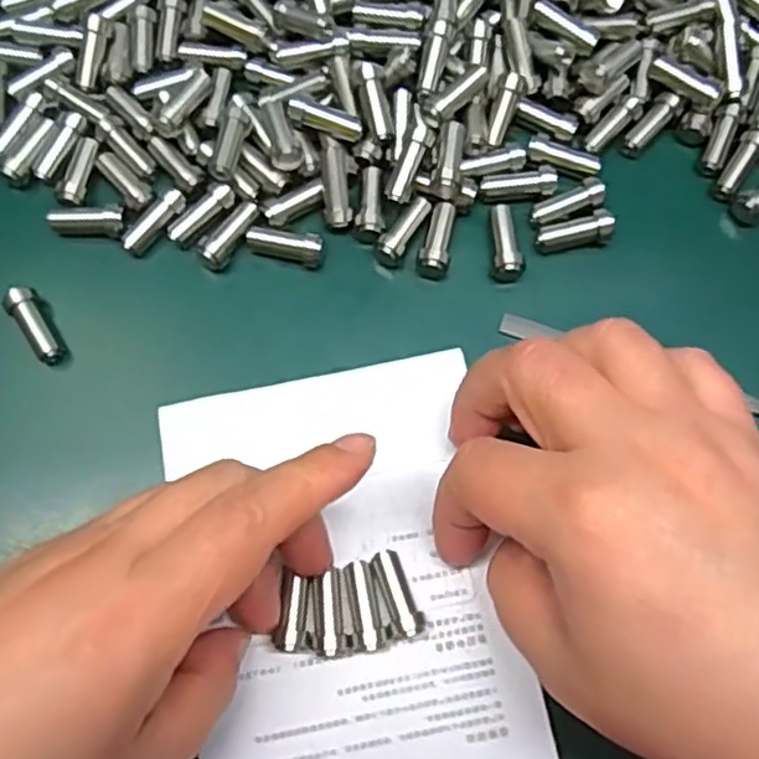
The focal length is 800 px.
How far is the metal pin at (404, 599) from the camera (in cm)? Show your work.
Endpoints: (380, 551), (415, 636)
True size ≈ 2.8 cm
Size in the image = √((415 - 380)² + (636 - 551)²) = 92 px
Depth = focal length × true size / size in the image = 800 × 2.8 / 92 = 24.3 cm
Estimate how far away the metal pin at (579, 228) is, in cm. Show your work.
Endpoints: (534, 246), (615, 222)
True size ≈ 2.9 cm
Size in the image = √((615 - 534)² + (246 - 222)²) = 84 px
Depth = focal length × true size / size in the image = 800 × 2.9 / 84 = 27.6 cm
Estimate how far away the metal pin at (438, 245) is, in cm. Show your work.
Endpoints: (448, 201), (428, 278)
True size ≈ 2.8 cm
Size in the image = √((448 - 428)² + (278 - 201)²) = 80 px
Depth = focal length × true size / size in the image = 800 × 2.8 / 80 = 28.0 cm
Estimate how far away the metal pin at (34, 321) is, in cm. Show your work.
Endpoints: (11, 286), (61, 361)
True size ≈ 3.0 cm
Size in the image = √((61 - 11)² + (361 - 286)²) = 90 px
Depth = focal length × true size / size in the image = 800 × 3.0 / 90 = 26.7 cm
